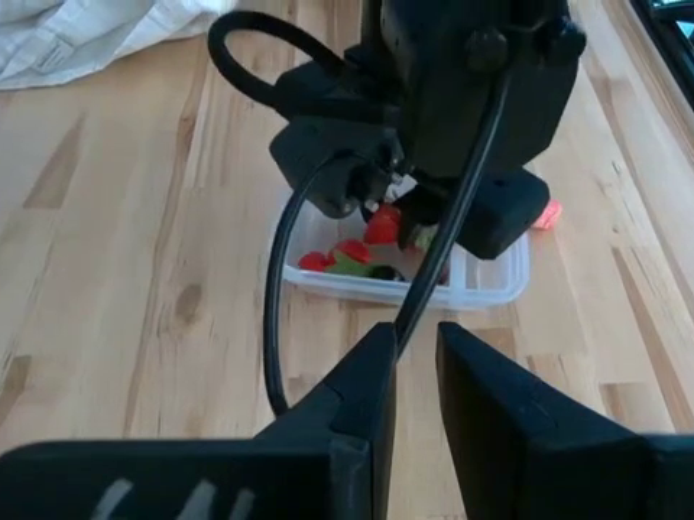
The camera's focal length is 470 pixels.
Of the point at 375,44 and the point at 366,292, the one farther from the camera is the point at 366,292.
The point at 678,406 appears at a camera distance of 12 in.
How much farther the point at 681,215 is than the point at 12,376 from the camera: 3 in.
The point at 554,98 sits 8 in from the camera.
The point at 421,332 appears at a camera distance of 13 in.
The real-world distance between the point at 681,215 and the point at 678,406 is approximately 7 in.
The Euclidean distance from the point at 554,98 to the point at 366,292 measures 7 in.
